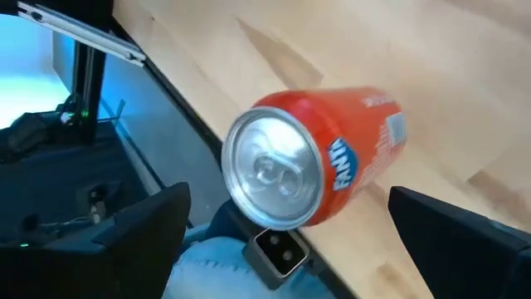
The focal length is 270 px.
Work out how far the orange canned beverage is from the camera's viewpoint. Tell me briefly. 10.3 centimeters from the camera.
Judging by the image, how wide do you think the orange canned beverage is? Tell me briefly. About 5.7 centimeters, judging by the image.
